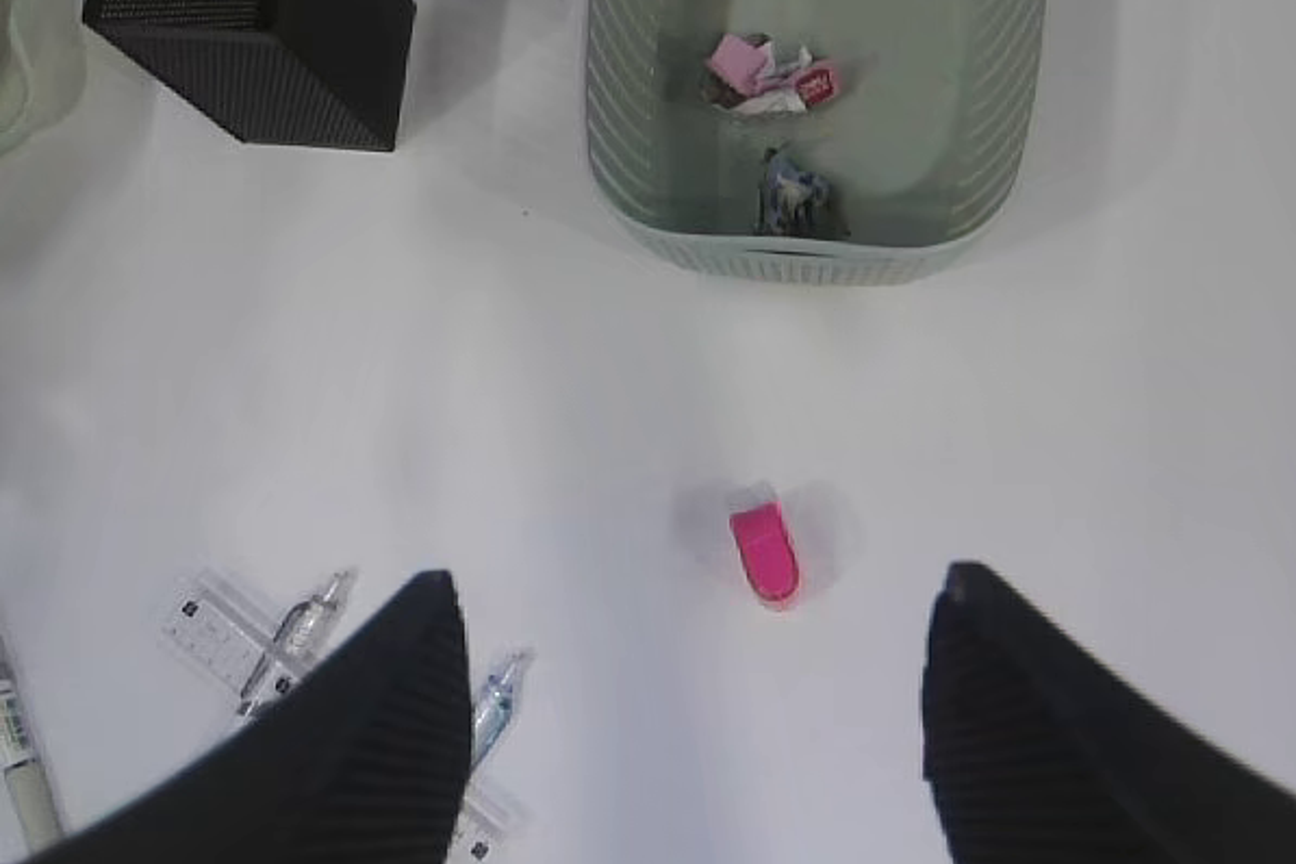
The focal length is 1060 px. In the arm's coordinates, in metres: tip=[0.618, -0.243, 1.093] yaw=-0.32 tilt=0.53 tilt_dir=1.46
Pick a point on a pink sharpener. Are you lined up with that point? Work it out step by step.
Pink sharpener: pixel (760, 528)
Going straight down, the gripper lands at: (766, 509)
Gap right in the picture ≈ -0.002 m
Gap up in the picture ≈ -0.007 m
Picture right, in the arm's axes = (cos(yaw), sin(yaw)) = (cos(-0.32), sin(-0.32)) = (0.949, -0.315)
Picture up, in the arm's axes = (-sin(yaw), cos(yaw)) = (0.315, 0.949)
Move = gap right × picture right + gap up × picture up = -0.002 × (0.949, -0.315) + (-0.007) × (0.315, 0.949) = (-0.004, -0.006) m
Goal = tip + move = (0.618, -0.243) + (-0.004, -0.006) = (0.614, -0.249) m
Length of the move = √((-0.004)² + (-0.006)²) = 0.007 m
Lined up (within 0.02 m)? 0.007 < 0.02, so yes
